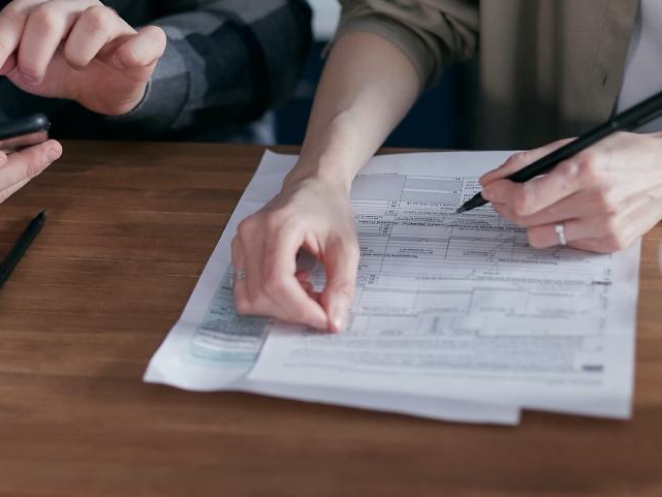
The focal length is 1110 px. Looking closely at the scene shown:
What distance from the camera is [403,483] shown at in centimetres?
62

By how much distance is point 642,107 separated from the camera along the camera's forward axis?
0.73 meters

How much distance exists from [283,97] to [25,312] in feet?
1.90

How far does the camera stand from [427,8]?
43.9 inches

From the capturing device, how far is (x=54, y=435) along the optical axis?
67 centimetres

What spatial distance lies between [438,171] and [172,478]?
441mm

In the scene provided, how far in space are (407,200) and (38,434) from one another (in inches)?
15.1

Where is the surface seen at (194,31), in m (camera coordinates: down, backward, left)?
(-0.23, -1.19, 0.15)

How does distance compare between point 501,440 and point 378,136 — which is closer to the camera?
point 501,440

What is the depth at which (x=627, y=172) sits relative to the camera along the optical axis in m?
0.83

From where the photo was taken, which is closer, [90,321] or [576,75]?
[90,321]

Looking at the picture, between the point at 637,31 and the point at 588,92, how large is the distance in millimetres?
75

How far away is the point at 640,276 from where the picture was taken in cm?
80

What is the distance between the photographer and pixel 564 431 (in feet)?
2.14

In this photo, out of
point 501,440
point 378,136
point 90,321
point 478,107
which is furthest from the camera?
point 478,107

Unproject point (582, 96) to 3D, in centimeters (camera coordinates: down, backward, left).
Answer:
(-16, -116, -26)

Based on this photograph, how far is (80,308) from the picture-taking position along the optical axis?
80 cm

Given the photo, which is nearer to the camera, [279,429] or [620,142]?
[279,429]

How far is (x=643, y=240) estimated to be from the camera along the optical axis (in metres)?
0.84

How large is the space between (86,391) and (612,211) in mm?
390

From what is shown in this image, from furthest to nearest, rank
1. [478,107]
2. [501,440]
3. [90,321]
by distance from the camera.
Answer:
[478,107]
[90,321]
[501,440]

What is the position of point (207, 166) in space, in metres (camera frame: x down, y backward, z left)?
(-0.08, -1.03, 0.12)

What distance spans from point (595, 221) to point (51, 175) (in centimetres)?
50
